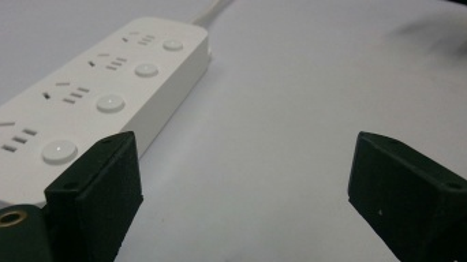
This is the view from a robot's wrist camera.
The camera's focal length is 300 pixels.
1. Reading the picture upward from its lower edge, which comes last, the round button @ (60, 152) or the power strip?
The power strip.
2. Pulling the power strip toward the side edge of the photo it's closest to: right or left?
Left.
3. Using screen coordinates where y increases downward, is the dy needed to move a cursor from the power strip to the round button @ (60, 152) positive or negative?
Positive.
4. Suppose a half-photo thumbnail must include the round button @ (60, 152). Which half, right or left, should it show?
Left.
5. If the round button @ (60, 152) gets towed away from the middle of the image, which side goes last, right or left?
Right.
